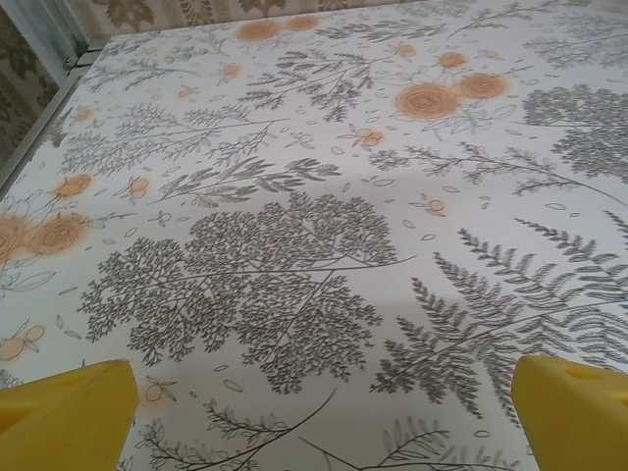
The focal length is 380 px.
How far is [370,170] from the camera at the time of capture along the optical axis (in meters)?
0.22

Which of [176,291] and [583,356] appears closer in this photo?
[583,356]

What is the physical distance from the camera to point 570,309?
16.0 centimetres

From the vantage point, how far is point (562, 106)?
0.783 feet

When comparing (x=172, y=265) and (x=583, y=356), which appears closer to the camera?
(x=583, y=356)

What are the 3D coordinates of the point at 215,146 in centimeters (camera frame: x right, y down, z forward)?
(-6.7, -5.9, 25.0)

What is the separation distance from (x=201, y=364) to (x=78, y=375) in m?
0.08

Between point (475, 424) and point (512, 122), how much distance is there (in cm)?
18.1

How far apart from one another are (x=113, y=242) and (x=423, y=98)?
21.4cm

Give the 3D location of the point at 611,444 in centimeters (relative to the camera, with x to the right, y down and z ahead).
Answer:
(5.0, 3.5, 6.4)

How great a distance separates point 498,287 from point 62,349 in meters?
0.20

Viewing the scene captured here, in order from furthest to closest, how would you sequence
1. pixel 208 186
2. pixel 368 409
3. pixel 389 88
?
pixel 389 88 > pixel 208 186 > pixel 368 409

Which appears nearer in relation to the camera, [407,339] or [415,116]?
[407,339]

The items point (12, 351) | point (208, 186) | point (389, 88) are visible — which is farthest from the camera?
point (389, 88)

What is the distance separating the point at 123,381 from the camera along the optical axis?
0.292ft

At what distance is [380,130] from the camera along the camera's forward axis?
0.24 m

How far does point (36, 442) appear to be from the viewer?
0.208 ft

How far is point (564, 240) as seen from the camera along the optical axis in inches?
7.08

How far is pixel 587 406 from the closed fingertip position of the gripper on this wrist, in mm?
54

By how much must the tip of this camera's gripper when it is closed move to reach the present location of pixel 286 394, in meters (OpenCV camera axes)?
(-0.014, 0.028, 0.057)

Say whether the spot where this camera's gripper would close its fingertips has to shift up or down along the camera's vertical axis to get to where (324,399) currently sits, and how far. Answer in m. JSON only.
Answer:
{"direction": "down", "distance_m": 0.029}

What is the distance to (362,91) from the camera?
27.0 cm

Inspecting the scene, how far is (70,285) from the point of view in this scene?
0.637 ft

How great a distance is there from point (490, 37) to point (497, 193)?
0.17 m

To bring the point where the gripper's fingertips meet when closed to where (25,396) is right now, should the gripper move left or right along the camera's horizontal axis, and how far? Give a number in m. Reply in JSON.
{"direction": "left", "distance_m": 0.058}

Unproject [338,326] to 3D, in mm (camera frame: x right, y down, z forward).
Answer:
(9, 39, 166)
